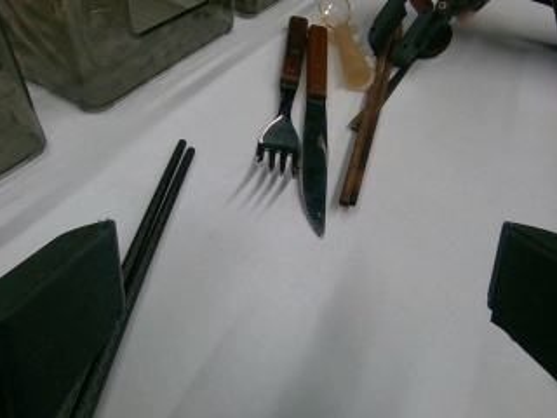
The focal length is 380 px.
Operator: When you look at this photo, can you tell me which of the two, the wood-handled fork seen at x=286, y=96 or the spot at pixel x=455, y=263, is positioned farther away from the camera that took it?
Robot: the wood-handled fork seen at x=286, y=96
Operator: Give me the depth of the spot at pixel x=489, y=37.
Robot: 0.370 metres
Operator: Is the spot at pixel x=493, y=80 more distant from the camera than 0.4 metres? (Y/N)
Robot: N
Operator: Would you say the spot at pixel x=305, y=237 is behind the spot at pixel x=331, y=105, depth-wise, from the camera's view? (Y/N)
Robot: N
